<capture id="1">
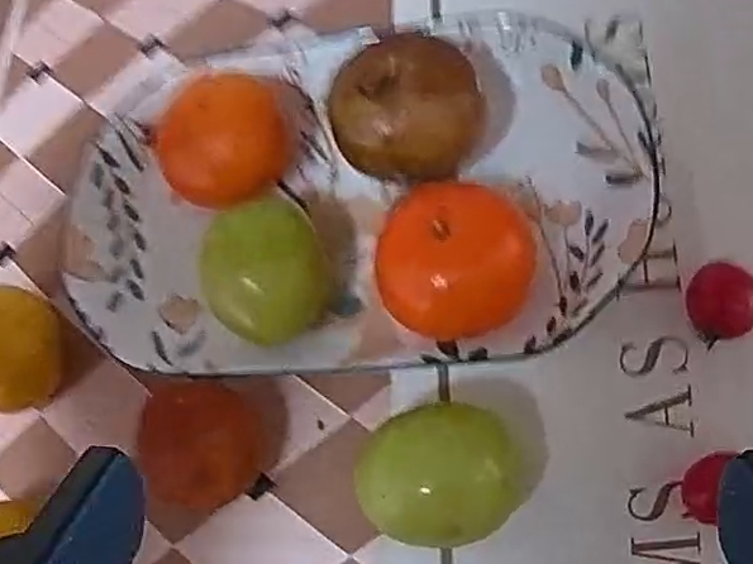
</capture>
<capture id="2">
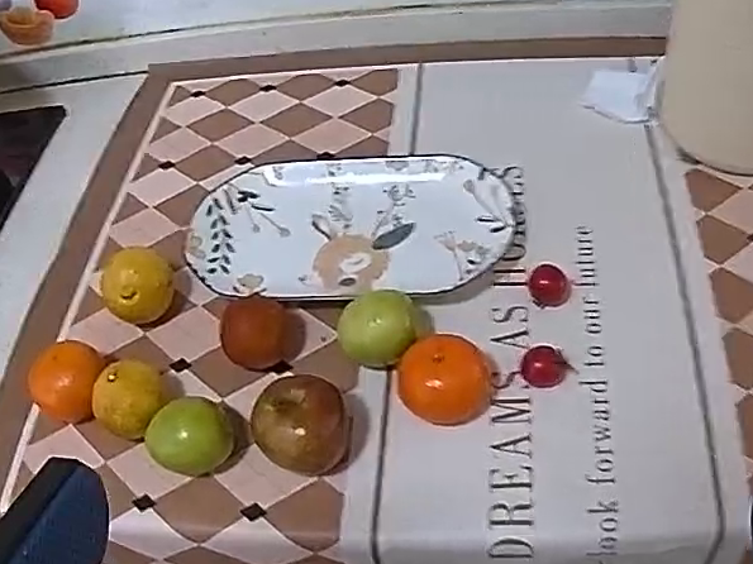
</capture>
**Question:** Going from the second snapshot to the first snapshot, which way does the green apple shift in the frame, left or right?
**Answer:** right

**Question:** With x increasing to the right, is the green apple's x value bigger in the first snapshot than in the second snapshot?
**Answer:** yes

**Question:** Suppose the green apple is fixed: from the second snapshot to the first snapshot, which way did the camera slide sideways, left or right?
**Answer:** left

